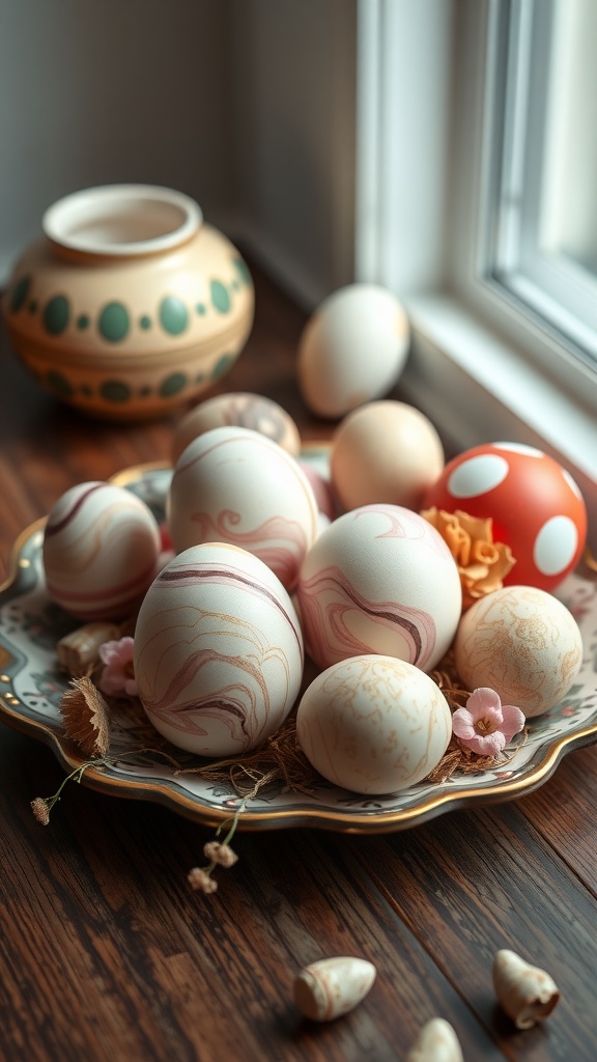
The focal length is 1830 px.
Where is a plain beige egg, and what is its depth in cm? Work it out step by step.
Location: (351, 348)
Endpoints: (315, 412), (386, 289)
Apparent size = sqrt((386 - 315)^2 + (412 - 289)^2) = 142 px
Real size: about 5.5 cm
Distance = focal length * real size / apparent size = 1830 * 5.5 / 142 = 70.9 cm
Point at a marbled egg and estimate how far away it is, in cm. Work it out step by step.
Location: (217, 651)
Endpoints: (215, 542), (219, 755)
Apparent size = sqrt((219 - 215)^2 + (755 - 542)^2) = 213 px
Real size: about 6.0 cm
Distance = focal length * real size / apparent size = 1830 * 6.0 / 213 = 51.5 cm
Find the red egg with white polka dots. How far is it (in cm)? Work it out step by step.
Location: (519, 506)
Endpoints: (460, 453), (577, 560)
Apparent size = sqrt((577 - 460)^2 + (560 - 453)^2) = 159 px
Real size: about 5.0 cm
Distance = focal length * real size / apparent size = 1830 * 5.0 / 159 = 57.5 cm
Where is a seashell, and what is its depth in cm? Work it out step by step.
Location: (333, 986)
Endpoints: (296, 1004), (374, 967)
Apparent size = sqrt((374 - 296)^2 + (1004 - 967)^2) = 86 px
Real size: about 2.2 cm
Distance = focal length * real size / apparent size = 1830 * 2.2 / 86 = 46.8 cm
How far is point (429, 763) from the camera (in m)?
0.506
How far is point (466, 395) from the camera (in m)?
0.695
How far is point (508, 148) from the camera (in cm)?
69.6
